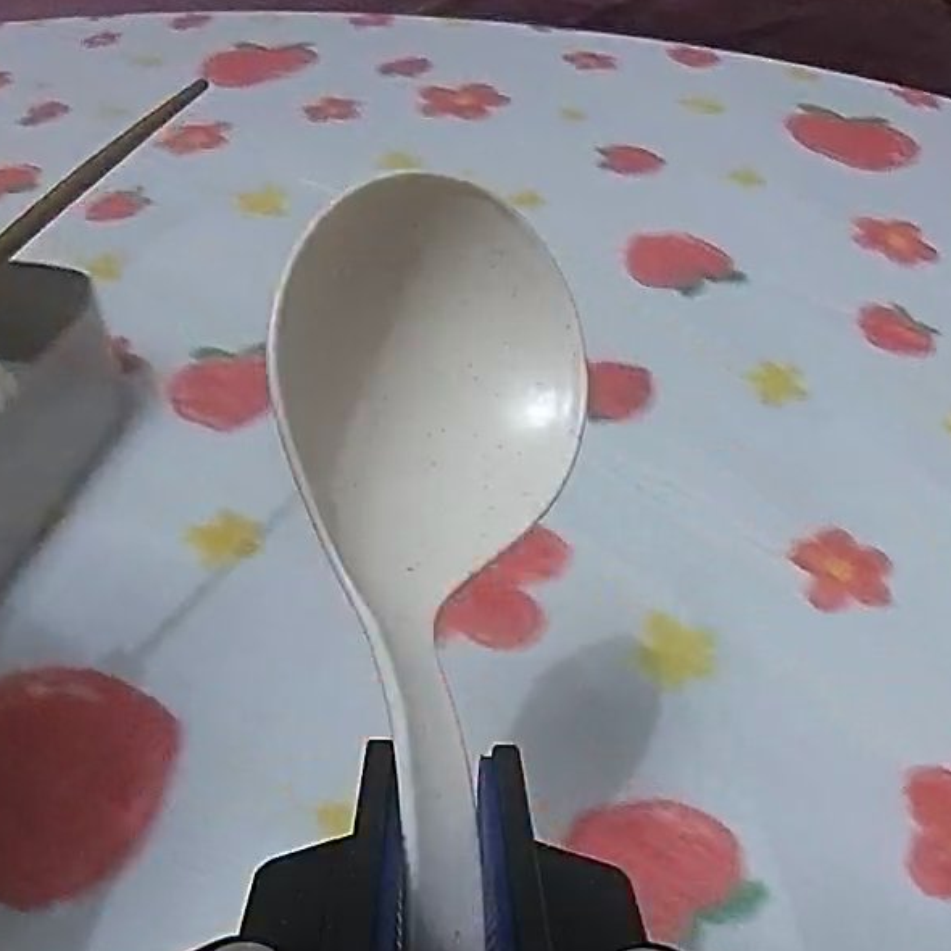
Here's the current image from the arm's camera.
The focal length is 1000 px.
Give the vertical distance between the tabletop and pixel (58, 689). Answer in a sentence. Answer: Its height is 0.0 cm.
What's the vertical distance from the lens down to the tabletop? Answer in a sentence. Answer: It's 23.8 cm up.
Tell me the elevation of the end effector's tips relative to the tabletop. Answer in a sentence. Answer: I'd estimate 11.8 cm.
